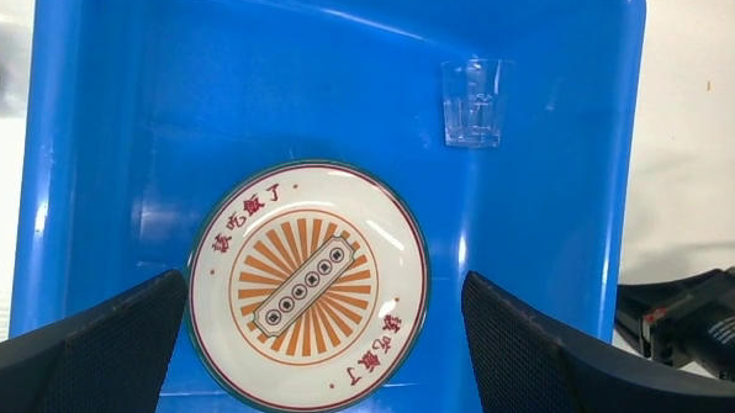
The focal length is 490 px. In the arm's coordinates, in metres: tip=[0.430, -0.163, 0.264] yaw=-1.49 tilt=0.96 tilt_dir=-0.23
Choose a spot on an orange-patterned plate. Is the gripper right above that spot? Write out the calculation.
Orange-patterned plate: at (308, 260)
Spot straight below the gripper: (214, 251)
Offset right in the image ≈ 0.075 m
Offset up in the image ≈ -0.008 m
Image right, in the arm's axes = (cos(yaw), sin(yaw)) = (cos(-1.49), sin(-1.49)) = (0.081, -0.997)
Image up, in the arm's axes = (-sin(yaw), cos(yaw)) = (0.997, 0.081)
Move = offset right × image right + offset up × image up = 0.075 × (0.081, -0.997) + (-0.008) × (0.997, 0.081) = (-0.002, -0.075) m
Goal = tip + move = (0.430, -0.163) + (-0.002, -0.075) = (0.428, -0.238) m
Length of the move = √((-0.002)² + (-0.075)²) = 0.075 m
Lined up (within 0.02 m)? 0.075 ≥ 0.02, so no
